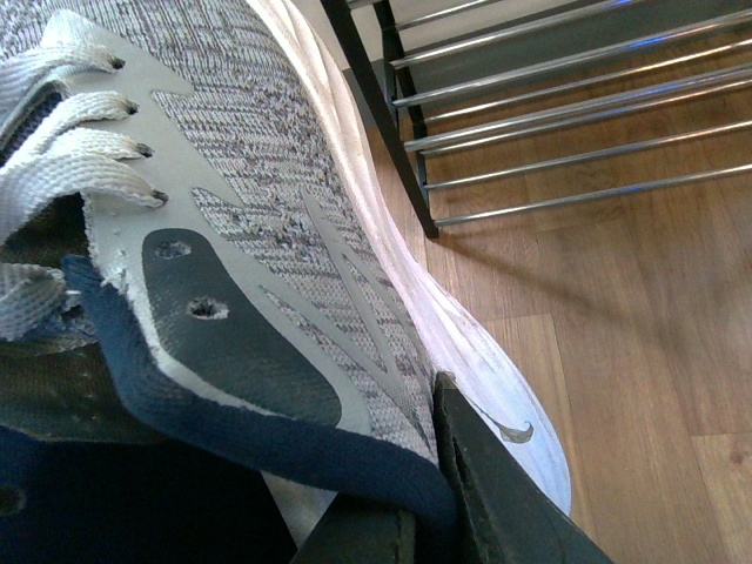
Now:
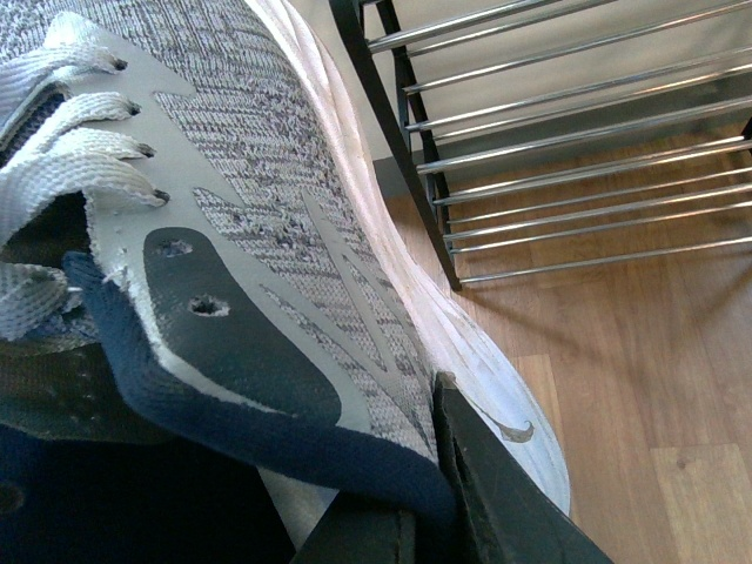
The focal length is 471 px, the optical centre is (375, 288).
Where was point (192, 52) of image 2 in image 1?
moved
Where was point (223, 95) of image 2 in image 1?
moved
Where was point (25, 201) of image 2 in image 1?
moved
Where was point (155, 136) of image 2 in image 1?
moved
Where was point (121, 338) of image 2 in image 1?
on the gripper
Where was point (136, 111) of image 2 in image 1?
moved
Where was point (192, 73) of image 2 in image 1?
moved
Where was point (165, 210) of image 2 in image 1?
moved
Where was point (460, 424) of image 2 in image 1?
on the gripper
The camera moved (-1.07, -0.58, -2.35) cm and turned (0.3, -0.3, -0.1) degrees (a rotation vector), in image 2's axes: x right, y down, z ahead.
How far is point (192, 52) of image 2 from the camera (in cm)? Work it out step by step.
Same point in image 1: it moved, so can't triangulate
Estimated depth ≈ 10.6 cm
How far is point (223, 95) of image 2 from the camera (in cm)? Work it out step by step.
Same point in image 1: it moved, so can't triangulate
Estimated depth ≈ 10.1 cm
